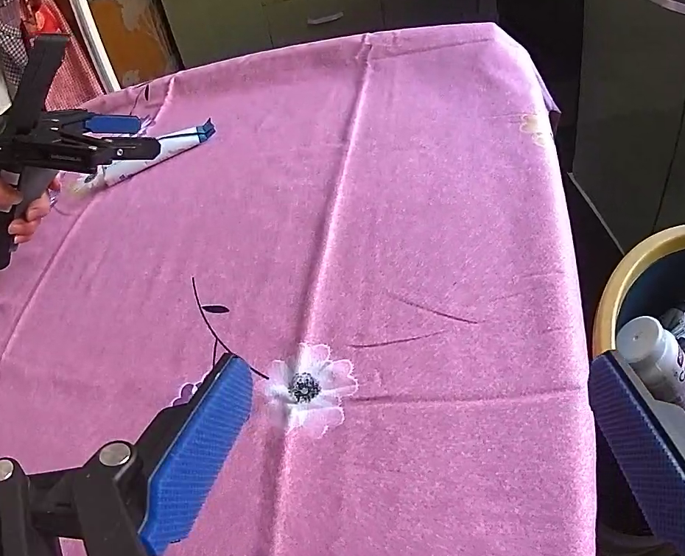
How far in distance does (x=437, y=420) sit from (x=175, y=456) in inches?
5.47

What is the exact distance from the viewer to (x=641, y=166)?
766mm

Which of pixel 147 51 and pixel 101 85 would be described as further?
pixel 147 51

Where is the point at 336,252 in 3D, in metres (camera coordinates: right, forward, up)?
(-0.004, 0.280, 0.015)

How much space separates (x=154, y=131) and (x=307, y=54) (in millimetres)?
199

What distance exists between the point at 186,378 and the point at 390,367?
115mm

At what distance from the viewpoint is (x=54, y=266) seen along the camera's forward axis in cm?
35.3

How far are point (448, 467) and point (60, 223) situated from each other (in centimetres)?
42.3

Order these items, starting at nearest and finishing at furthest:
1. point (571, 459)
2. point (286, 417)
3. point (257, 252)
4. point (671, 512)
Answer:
point (671, 512) < point (571, 459) < point (286, 417) < point (257, 252)

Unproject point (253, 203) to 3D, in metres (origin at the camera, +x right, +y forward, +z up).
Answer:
(-0.068, 0.334, 0.054)

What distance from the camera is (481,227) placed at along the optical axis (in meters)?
0.264

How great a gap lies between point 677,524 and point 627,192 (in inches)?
39.78

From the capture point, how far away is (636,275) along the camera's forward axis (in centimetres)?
26.7

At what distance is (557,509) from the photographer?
153mm

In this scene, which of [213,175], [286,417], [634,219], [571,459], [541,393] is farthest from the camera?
[634,219]

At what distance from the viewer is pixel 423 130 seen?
0.347 metres

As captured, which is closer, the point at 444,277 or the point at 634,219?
the point at 444,277

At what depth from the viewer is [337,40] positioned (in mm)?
468

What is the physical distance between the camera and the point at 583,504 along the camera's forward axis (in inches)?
5.94

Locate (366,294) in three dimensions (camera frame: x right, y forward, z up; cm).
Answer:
(1.3, 25.2, -0.9)

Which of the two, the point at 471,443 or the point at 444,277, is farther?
the point at 444,277

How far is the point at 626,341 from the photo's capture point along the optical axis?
266 mm

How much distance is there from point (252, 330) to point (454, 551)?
0.519 feet
